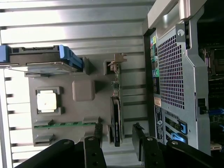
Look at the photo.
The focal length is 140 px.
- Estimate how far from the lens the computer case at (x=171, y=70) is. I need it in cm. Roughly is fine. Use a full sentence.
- Measured from the camera, the computer case at (x=171, y=70) is 23 cm away.
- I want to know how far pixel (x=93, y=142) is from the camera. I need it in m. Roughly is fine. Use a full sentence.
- Relative to the camera, pixel (x=93, y=142) sits at a depth of 0.10 m.
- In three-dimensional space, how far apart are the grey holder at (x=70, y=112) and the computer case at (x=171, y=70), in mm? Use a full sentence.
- distance from the grey holder at (x=70, y=112) to the computer case at (x=171, y=70) is roughly 238 mm
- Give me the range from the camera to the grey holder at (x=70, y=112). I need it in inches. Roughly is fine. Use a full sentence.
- The depth of the grey holder at (x=70, y=112) is 13 in.
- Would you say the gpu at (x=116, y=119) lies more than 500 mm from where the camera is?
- No.
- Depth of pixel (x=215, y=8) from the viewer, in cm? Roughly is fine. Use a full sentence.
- The estimated depth of pixel (x=215, y=8) from the camera is 25 cm.
